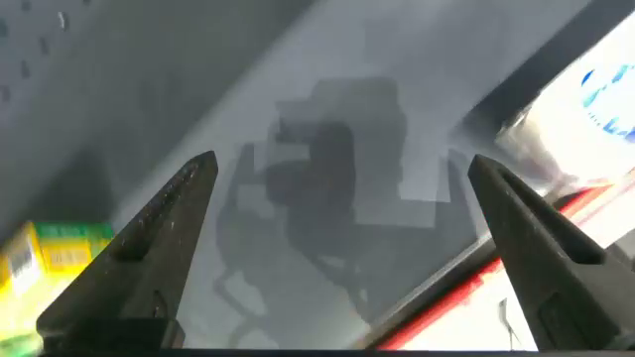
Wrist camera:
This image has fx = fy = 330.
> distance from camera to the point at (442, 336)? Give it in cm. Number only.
16.4
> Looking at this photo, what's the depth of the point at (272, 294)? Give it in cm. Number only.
17.5
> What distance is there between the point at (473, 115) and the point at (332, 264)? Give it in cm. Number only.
10.1
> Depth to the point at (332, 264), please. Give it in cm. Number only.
16.9
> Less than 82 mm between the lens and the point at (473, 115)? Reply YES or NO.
NO
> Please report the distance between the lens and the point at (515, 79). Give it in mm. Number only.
150
